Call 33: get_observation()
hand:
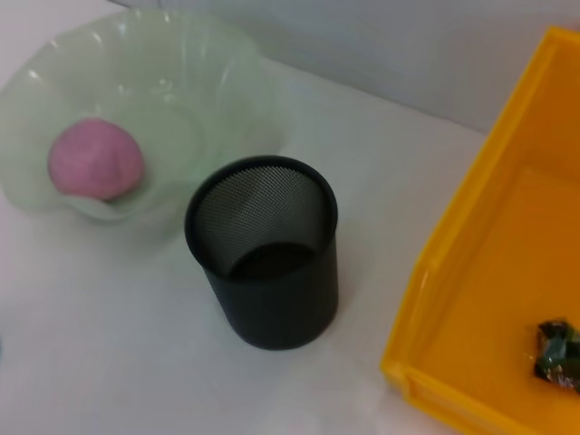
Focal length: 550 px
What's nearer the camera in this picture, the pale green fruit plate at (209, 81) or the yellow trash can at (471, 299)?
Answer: The yellow trash can
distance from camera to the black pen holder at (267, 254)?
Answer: 38.7 centimeters
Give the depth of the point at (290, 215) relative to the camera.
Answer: 34.7 centimeters
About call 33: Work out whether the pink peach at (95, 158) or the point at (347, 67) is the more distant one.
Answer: The point at (347, 67)
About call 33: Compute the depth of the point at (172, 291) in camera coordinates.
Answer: 38.6 centimeters
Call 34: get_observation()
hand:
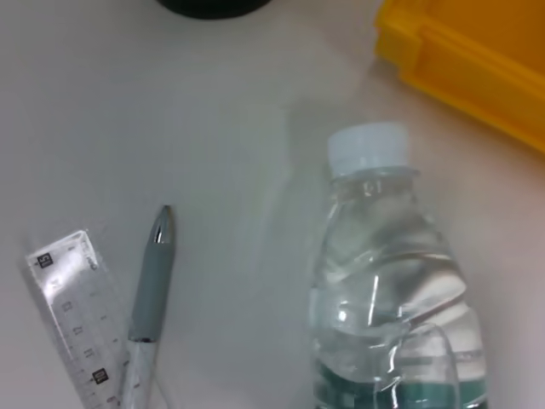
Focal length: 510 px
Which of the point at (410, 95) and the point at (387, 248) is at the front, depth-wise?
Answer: The point at (387, 248)
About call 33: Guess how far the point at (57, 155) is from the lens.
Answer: 39.1 centimeters
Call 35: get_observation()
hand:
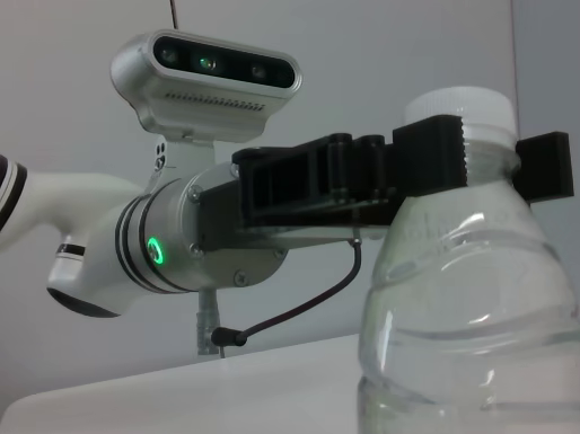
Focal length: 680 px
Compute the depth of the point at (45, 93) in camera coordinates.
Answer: 67.1 centimeters
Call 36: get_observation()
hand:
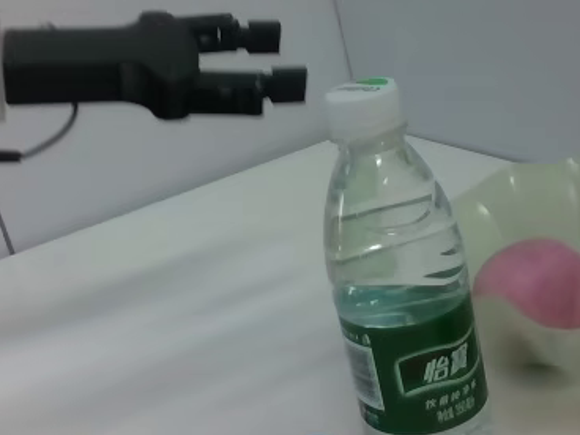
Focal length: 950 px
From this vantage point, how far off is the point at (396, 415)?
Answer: 40.8 centimeters
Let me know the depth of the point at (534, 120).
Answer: 74.0 centimeters
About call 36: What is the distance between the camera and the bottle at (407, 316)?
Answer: 39.2 centimeters
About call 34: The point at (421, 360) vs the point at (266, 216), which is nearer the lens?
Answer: The point at (421, 360)
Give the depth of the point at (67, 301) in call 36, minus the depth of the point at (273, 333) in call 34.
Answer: 51.1 centimeters
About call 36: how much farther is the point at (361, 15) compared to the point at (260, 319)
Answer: 29.5 centimeters
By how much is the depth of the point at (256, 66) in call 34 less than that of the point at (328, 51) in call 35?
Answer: 49.6 centimeters
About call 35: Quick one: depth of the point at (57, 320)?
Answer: 71.1 centimeters
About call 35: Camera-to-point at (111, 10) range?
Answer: 67.0 centimeters
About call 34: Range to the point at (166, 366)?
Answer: 21.0 centimeters
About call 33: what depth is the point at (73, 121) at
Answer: 47.0 centimeters
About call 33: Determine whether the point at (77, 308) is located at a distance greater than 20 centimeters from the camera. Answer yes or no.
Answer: Yes
